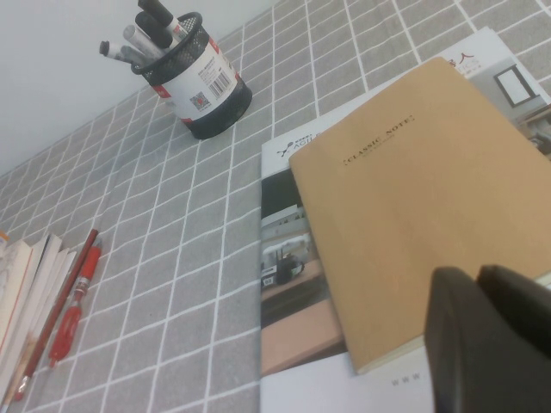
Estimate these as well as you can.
What depth would a depth sensor at the camera report for the point at <533, 159>? [centimetres] Roughly is fine.
Answer: 30
Can you tell how far the point at <71, 113> is from the camera? [centimetres] Roughly is fine.
Answer: 84
Which is closer to where the photo was taken from, the point at <300, 117> or the point at <105, 206>?
Answer: point at <300, 117>
